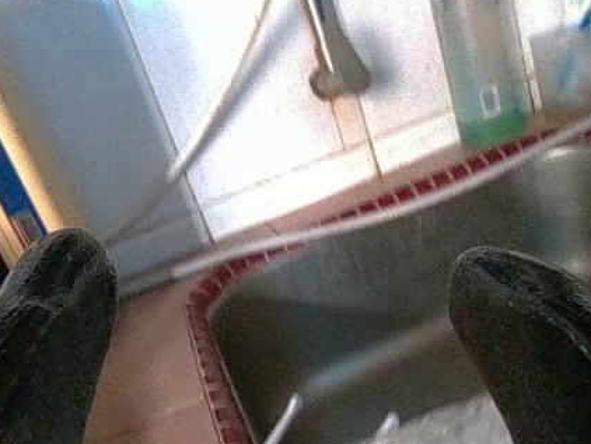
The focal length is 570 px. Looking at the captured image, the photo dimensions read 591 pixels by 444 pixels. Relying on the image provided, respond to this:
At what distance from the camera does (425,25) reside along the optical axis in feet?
1.90

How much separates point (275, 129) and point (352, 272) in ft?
0.53

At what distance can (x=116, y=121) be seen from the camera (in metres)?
0.51

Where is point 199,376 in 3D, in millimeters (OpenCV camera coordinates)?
(-57, 92, 330)

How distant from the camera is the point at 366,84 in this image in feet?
1.65

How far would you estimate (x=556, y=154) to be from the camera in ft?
1.73

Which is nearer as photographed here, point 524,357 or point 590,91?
point 524,357

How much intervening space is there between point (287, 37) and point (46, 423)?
51.5 cm

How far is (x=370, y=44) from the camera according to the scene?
1.862ft

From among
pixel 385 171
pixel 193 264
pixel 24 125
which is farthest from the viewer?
pixel 385 171

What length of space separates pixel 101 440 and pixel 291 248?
0.24 m

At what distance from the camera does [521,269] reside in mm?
88

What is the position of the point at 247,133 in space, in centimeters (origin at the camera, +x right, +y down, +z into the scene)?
(-4.7, -8.4, 54.9)

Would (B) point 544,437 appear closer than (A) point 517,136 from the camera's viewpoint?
Yes

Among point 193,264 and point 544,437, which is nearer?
point 544,437

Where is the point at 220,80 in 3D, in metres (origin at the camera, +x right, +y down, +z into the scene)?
(-0.071, -0.131, 0.532)

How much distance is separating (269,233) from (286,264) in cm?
5.4

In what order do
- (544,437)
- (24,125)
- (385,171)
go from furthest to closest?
(385,171), (24,125), (544,437)

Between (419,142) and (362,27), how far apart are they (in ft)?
0.43

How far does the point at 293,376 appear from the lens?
19.50 inches

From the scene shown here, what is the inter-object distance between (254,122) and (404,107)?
157 millimetres

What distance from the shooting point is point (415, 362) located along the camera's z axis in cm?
51.6

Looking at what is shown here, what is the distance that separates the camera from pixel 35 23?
481 mm
